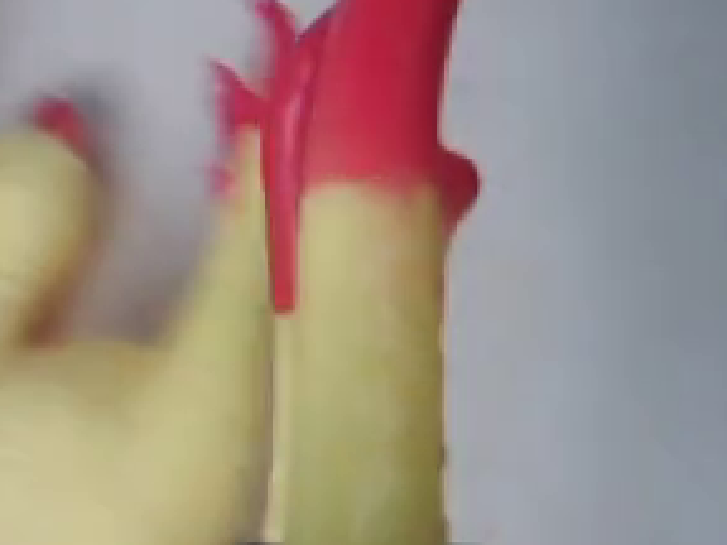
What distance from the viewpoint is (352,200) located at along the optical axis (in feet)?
0.35

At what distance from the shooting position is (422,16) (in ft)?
0.38

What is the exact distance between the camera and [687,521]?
1.092ft

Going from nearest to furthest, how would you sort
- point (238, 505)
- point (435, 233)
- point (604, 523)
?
point (435, 233), point (238, 505), point (604, 523)

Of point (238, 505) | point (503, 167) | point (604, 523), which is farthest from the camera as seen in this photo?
point (503, 167)

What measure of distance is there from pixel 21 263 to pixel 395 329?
302 millimetres

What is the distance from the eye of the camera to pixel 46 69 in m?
0.44

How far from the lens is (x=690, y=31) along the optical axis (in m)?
0.39

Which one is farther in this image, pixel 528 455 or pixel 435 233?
pixel 528 455

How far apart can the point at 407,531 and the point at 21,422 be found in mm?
214

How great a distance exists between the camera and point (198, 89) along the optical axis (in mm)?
419

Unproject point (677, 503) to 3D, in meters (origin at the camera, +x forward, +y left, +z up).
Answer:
(0.335, -0.085, -0.062)

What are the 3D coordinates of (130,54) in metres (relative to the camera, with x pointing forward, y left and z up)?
(0.432, 0.081, 0.075)

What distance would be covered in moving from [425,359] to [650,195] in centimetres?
27.9

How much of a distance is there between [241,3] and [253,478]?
0.618ft

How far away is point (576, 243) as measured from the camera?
36.9 centimetres

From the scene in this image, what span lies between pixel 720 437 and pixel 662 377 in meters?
0.02

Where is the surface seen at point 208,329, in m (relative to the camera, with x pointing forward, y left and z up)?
(0.306, 0.038, -0.014)

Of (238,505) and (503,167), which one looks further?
(503,167)

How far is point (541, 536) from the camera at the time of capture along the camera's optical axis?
339 millimetres

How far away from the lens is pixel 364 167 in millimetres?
109

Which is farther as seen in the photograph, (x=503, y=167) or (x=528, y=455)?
(x=503, y=167)
